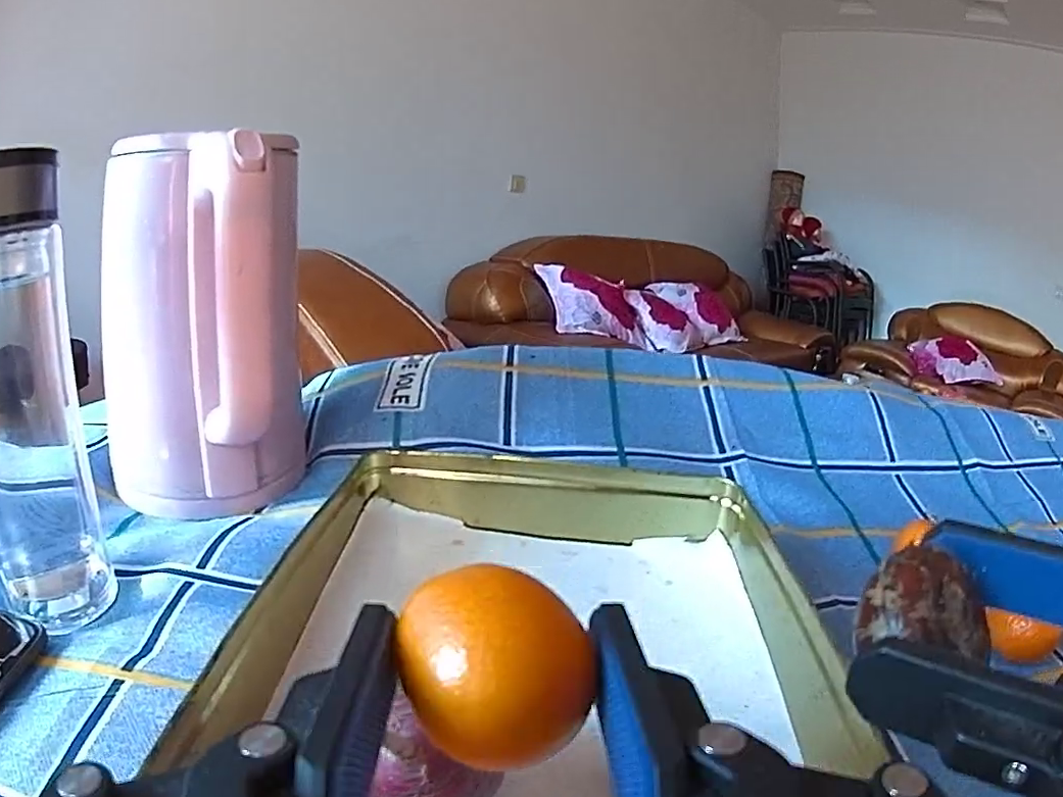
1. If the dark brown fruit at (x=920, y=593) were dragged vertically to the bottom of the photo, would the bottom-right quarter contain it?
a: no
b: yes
b
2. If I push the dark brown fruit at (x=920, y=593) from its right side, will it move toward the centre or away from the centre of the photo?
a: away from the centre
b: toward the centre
b
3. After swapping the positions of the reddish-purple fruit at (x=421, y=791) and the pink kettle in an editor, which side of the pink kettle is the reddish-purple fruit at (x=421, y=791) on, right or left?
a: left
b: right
a
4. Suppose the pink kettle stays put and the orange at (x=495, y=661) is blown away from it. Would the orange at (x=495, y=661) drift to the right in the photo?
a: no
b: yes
b
